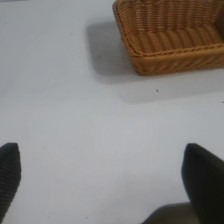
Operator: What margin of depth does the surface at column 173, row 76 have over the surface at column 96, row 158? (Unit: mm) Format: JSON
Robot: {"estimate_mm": 94}
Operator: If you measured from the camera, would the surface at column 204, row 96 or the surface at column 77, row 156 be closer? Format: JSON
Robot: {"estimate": "surface at column 77, row 156"}
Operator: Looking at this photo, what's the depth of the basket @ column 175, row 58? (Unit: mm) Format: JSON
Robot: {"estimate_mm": 382}
